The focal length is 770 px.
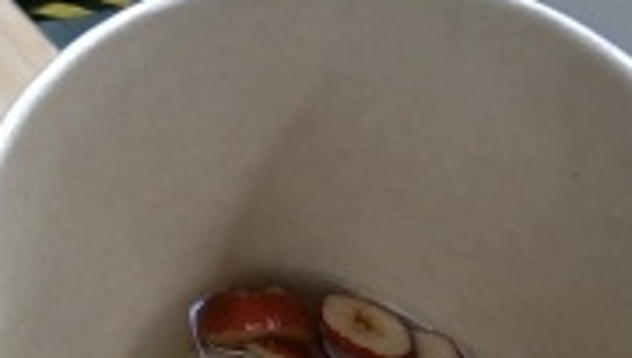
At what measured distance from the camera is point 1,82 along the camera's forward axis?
51.7 cm

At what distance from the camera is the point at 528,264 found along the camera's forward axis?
0.363 feet

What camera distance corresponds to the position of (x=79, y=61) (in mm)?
80

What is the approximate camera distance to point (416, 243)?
13.2 centimetres
